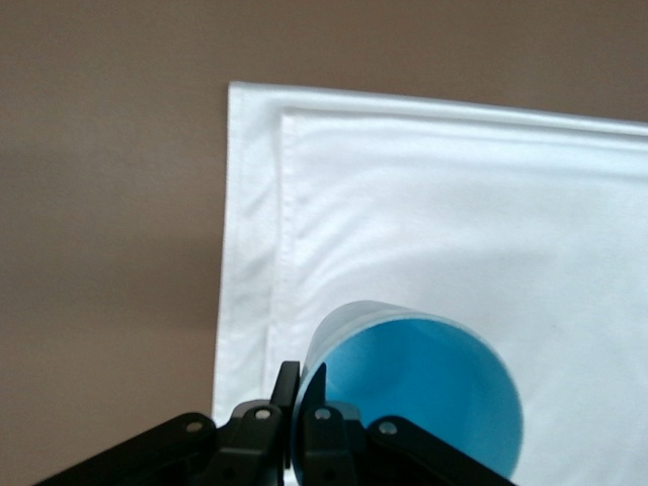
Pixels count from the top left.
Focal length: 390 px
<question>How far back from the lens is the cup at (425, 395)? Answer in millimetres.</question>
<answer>189 mm</answer>
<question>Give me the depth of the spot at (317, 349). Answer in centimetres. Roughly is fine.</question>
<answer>16 cm</answer>
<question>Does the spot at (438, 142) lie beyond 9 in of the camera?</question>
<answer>Yep</answer>
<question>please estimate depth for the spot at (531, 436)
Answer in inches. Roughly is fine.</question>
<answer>14 in</answer>
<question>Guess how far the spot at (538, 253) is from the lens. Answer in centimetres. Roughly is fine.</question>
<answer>32 cm</answer>
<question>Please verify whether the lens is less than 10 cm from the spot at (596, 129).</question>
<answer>Nope</answer>
